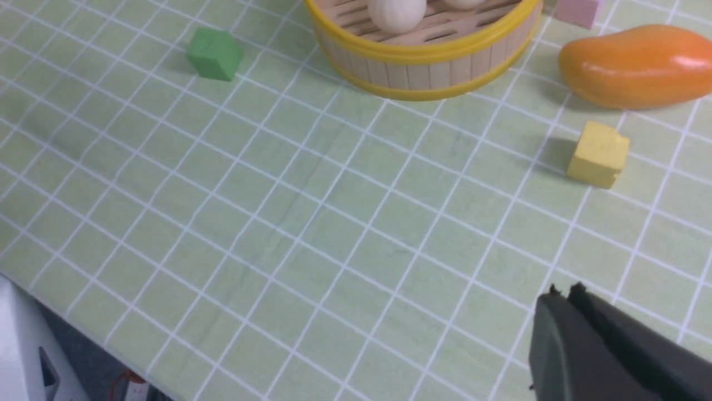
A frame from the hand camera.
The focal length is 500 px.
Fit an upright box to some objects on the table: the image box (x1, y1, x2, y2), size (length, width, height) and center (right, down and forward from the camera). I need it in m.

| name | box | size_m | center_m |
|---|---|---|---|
| yellow block | [566, 121, 630, 189] | [0.039, 0.036, 0.033] | [0.193, -0.034, 0.403] |
| green block | [187, 28, 242, 81] | [0.043, 0.037, 0.040] | [-0.137, -0.142, 0.514] |

